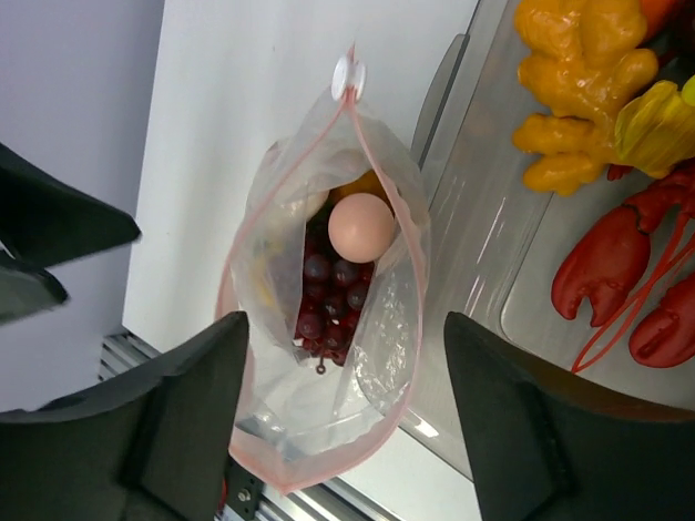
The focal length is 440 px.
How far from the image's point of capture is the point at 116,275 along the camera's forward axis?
2.397 ft

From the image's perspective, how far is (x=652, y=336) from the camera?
0.272m

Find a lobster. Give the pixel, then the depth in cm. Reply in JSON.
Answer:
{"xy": [624, 273], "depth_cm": 27.3}

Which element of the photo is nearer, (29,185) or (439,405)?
(29,185)

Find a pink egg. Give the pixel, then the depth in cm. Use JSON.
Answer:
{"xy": [360, 225], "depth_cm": 29.7}

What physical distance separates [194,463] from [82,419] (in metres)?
0.046

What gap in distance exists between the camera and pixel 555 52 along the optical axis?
256 millimetres

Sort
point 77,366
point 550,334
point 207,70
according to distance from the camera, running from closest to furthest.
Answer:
1. point 550,334
2. point 207,70
3. point 77,366

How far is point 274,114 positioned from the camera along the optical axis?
49.6 centimetres

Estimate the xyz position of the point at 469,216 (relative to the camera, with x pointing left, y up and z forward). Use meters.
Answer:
(-0.101, 0.036, 0.359)

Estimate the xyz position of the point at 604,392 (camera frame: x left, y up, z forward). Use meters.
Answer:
(-0.049, -0.025, 0.080)

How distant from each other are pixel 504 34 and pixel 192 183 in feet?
1.457

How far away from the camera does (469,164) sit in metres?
0.359

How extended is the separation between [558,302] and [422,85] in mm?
218

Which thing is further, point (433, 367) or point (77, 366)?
point (77, 366)

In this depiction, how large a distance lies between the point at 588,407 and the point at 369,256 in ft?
0.789

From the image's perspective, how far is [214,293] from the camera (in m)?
0.561

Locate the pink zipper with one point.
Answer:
(288, 487)

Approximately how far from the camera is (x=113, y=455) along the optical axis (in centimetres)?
6.6

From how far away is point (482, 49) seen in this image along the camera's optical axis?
0.878 ft
